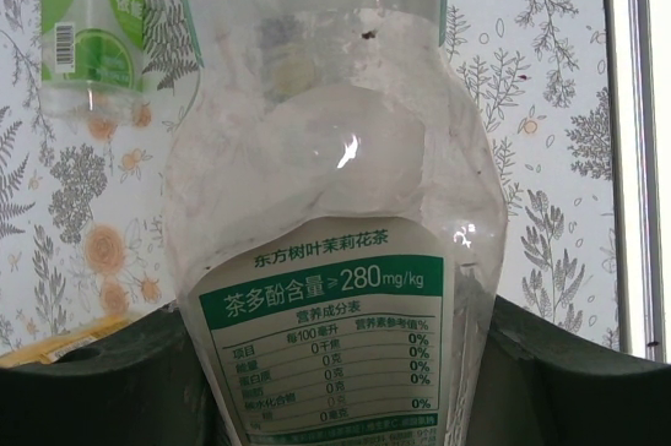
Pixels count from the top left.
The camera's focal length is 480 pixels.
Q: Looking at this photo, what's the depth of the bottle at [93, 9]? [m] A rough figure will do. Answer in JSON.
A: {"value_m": 0.33}
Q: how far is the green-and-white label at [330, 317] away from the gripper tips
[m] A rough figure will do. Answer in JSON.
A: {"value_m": 0.07}
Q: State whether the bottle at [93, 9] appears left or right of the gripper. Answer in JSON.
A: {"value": "left"}
